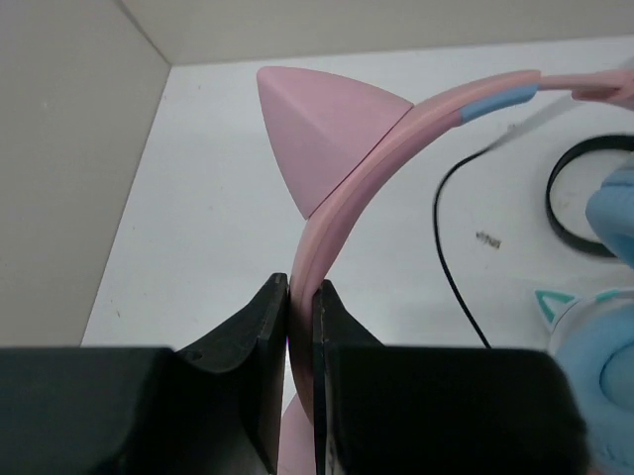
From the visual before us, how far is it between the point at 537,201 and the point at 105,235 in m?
0.605

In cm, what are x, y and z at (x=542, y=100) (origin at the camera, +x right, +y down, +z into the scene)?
(30.5, -19.1, 52.2)

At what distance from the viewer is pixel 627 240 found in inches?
5.22

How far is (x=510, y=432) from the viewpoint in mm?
30

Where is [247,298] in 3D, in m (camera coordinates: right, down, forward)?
(-0.093, 0.076, 0.519)

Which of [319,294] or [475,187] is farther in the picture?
[475,187]

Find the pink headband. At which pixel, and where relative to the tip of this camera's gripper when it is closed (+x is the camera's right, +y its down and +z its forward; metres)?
[395, 129], offset (0.028, -0.048, -0.041)

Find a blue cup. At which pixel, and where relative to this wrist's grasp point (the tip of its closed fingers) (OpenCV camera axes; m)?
[614,203], offset (0.104, -0.029, -0.023)

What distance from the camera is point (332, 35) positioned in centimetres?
59.1

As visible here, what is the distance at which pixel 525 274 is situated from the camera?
451mm

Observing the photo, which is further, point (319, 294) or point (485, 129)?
point (485, 129)

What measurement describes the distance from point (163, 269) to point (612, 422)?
1.757 feet

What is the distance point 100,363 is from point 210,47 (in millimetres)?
719

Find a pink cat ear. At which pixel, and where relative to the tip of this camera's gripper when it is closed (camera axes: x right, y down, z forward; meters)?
(322, 135), offset (0.008, -0.047, -0.037)

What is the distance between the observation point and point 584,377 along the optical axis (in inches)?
6.19

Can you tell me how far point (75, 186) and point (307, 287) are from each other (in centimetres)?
53.6

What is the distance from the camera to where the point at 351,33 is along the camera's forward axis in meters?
0.583

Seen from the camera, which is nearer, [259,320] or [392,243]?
[259,320]

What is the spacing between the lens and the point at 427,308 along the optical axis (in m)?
0.463

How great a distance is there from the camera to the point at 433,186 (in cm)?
51.4
